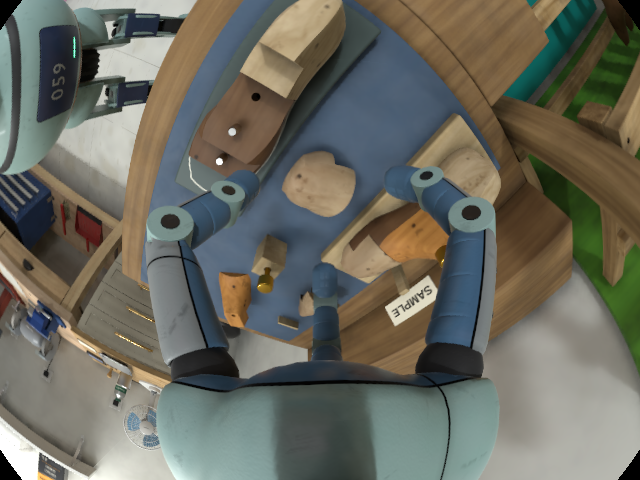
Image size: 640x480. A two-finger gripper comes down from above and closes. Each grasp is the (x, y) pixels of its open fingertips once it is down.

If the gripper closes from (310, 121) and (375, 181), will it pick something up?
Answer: No

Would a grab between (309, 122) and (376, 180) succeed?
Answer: No

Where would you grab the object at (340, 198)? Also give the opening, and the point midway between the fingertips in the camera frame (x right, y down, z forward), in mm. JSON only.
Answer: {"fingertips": [[282, 156], [352, 207]], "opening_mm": 89, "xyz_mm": [0, -55, 219]}

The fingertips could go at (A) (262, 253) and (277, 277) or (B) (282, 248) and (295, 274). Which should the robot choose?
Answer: A

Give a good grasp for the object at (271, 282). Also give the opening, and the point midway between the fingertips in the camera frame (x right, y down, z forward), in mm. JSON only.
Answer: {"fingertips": [[250, 263], [285, 269]], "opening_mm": 39, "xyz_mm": [-57, 29, 248]}

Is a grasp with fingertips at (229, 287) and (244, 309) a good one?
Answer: No

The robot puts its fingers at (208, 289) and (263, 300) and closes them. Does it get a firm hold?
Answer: Yes

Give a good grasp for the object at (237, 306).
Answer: [[216, 292], [255, 298]]

